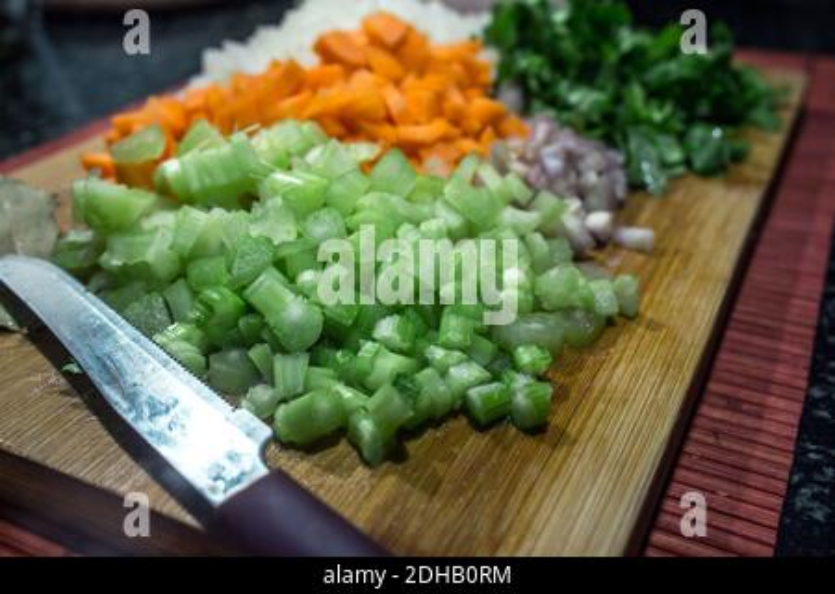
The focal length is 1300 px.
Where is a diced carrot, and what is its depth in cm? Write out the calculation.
Location: (351, 97)
Endpoints: (114, 119), (488, 90)
Size in pixels = sqrt((488 - 114)^2 + (119 - 90)^2) = 375 px
Actual size: about 16.9 cm
Depth = focal length * actual size / size in pixels = 1300 * 16.9 / 375 = 58.6 cm
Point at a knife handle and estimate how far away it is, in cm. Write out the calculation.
Location: (290, 522)
Endpoints: (221, 505), (386, 552)
Size in pixels = sqrt((386 - 221)^2 + (552 - 505)^2) = 172 px
Actual size: about 5.1 cm
Depth = focal length * actual size / size in pixels = 1300 * 5.1 / 172 = 38.5 cm
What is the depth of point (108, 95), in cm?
78.6
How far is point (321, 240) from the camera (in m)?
0.476
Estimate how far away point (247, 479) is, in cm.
39.7
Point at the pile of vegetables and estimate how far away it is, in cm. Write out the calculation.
Location: (271, 271)
Endpoints: (71, 232), (633, 316)
Size in pixels = sqrt((633 - 71)^2 + (316 - 232)^2) = 568 px
Actual size: about 20.9 cm
Depth = focal length * actual size / size in pixels = 1300 * 20.9 / 568 = 47.8 cm
